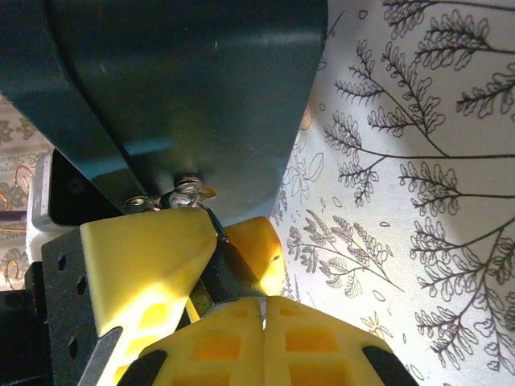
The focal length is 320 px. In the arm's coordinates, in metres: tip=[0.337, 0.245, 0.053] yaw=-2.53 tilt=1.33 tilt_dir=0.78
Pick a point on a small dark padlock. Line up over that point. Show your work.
Small dark padlock: at (229, 265)
Going straight down, the gripper lands at: (263, 312)
Offset right in the image: about -0.014 m
Offset up in the image: about 0.008 m
Image right, in the arm's axes = (cos(yaw), sin(yaw)) = (cos(-2.53), sin(-2.53)) = (-0.819, -0.574)
Image up, in the arm's axes = (-sin(yaw), cos(yaw)) = (0.574, -0.819)
Move = offset right * image right + offset up * image up = -0.014 * (-0.819, -0.574) + 0.008 * (0.574, -0.819) = (0.016, 0.001) m
Target = tip + move = (0.337, 0.245) + (0.016, 0.001) = (0.353, 0.246) m
Distance to move = sqrt(0.016^2 + 0.001^2) = 0.016 m
Lined up before moving (within 0.02 m)? 0.016 < 0.02, so yes
